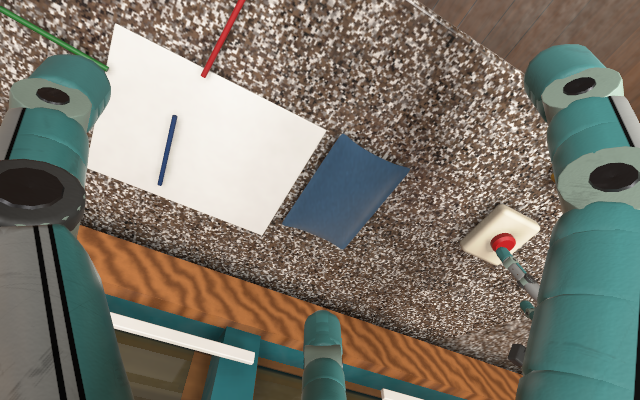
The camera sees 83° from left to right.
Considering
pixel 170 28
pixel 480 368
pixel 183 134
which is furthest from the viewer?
pixel 480 368

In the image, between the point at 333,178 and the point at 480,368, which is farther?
the point at 480,368

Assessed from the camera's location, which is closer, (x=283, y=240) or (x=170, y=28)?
(x=170, y=28)

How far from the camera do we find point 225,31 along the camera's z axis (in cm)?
49.4

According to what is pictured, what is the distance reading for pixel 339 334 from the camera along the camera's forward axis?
0.569 ft

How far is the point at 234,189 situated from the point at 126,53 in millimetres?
264

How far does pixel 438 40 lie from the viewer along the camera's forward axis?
513mm

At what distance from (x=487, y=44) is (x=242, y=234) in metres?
1.240

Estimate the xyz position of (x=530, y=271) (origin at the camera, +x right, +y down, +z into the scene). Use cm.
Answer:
(46.2, 15.7, 80.0)

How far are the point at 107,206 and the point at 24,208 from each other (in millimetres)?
708

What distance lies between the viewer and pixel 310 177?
2.124ft

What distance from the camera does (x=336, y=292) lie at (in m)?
0.835

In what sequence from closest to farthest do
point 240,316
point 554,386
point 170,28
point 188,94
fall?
point 554,386, point 170,28, point 188,94, point 240,316

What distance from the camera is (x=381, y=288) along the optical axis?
2.717 feet

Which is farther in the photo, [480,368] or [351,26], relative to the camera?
[480,368]

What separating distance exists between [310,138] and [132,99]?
27.8 cm

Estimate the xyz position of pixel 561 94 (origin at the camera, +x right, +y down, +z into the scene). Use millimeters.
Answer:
(60, -26, 90)

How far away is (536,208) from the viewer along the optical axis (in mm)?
695

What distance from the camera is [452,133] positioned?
1.966 feet

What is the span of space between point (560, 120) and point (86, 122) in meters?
0.116

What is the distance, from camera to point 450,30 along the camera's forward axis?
1.659 ft

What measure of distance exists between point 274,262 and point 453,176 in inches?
15.65

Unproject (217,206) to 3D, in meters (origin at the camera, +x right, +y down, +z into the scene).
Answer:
(-0.191, 0.012, 0.678)
